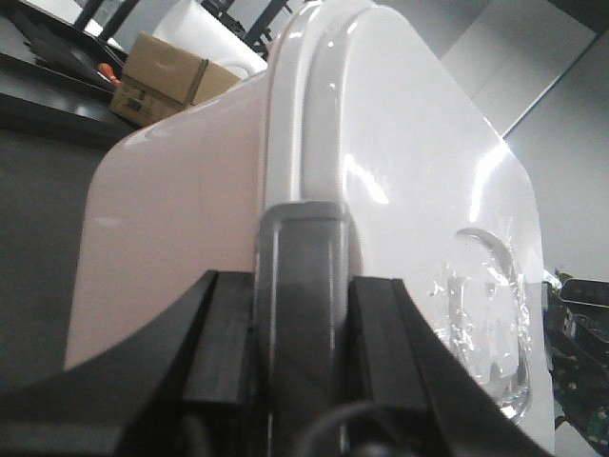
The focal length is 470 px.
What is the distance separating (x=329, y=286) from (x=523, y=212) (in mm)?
230

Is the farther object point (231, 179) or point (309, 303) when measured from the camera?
point (231, 179)

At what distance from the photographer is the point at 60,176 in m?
0.843

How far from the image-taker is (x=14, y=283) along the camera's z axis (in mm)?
609

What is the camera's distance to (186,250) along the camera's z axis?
149mm

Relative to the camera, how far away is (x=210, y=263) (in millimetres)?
142

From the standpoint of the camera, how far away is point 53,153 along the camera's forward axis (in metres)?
0.882

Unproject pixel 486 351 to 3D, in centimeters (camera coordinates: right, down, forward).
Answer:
(8.4, 6.3, 20.5)

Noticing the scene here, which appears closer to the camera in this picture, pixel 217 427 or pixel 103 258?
pixel 217 427

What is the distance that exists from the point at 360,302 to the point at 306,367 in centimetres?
1.7

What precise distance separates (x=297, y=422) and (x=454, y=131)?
15.7 cm

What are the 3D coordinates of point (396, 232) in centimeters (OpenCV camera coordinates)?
(3.3, 0.8, 15.1)

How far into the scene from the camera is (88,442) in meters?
0.052

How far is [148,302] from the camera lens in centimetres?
16.1

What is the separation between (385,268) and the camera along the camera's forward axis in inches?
5.64

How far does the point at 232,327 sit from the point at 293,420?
0.020 m

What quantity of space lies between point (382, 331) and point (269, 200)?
1.77 inches

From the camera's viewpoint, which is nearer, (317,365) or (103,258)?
(317,365)

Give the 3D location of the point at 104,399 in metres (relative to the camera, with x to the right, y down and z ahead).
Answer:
(-0.024, 0.025, 0.061)

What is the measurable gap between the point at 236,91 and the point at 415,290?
0.091 metres

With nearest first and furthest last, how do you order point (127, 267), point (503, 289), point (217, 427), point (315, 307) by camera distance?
point (217, 427), point (315, 307), point (127, 267), point (503, 289)

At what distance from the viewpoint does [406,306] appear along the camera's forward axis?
0.314 ft

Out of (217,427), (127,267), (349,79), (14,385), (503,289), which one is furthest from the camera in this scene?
(14,385)
